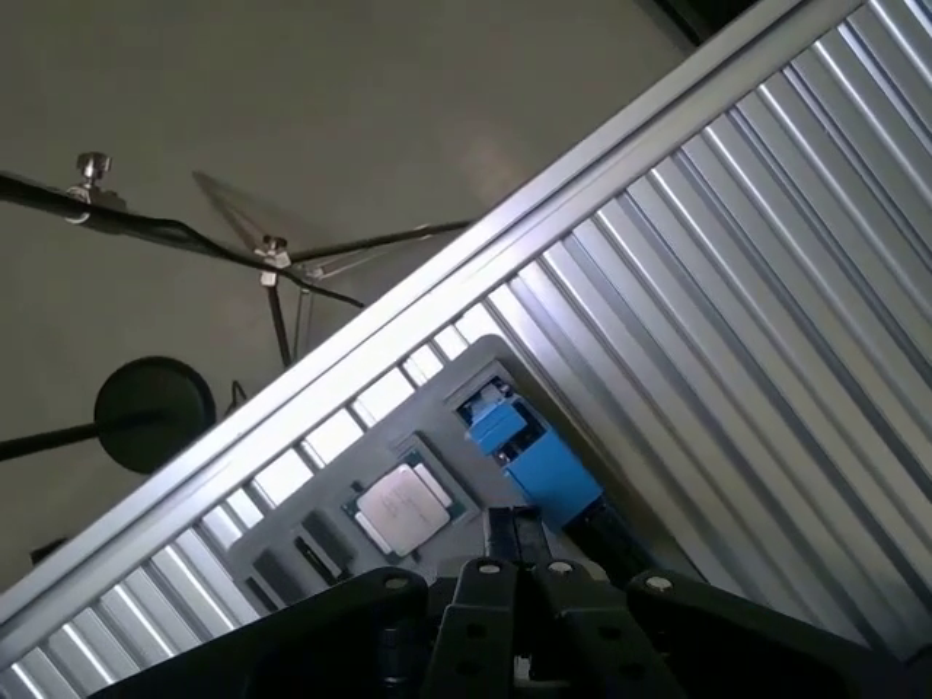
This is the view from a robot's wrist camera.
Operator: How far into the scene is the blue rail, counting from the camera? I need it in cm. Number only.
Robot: 18.2
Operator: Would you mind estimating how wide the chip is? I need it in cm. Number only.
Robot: 4.3
